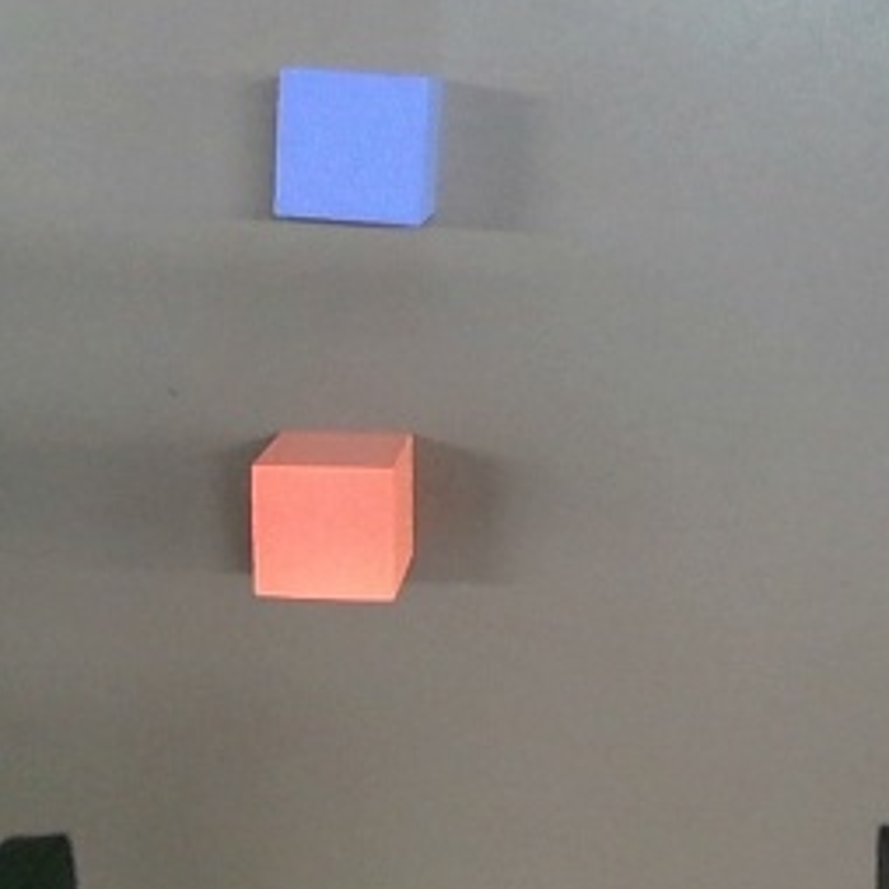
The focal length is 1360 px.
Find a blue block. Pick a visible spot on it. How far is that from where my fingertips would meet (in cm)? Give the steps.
Where the fingertips would meet: pixel (479, 852), depth ≈ 16.4 cm
Blue block: pixel (362, 134), depth ≈ 54.8 cm
Forward = object depth − fingertip depth = 54.8 − 16.4 = 38.4 cm
Right of the fingertips ≈ -7.3 cm
Down from the fingertips ≈ -15.0 cm
Straight-line distance = √(forward² + right² + down²) = √(38.4² + (-7.3)² + (-15.0)²) = 41.9 cm
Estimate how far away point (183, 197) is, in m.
0.62
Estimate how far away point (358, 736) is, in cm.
67.4
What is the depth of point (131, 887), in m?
0.69
